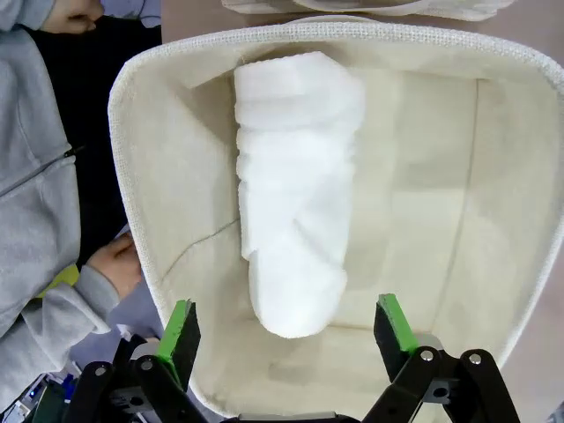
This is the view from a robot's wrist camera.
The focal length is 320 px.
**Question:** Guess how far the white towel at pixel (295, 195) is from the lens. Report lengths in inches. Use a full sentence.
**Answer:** The white towel at pixel (295, 195) appears at a camera distance of 7.8 inches.

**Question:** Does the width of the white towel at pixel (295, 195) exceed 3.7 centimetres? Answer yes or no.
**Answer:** yes

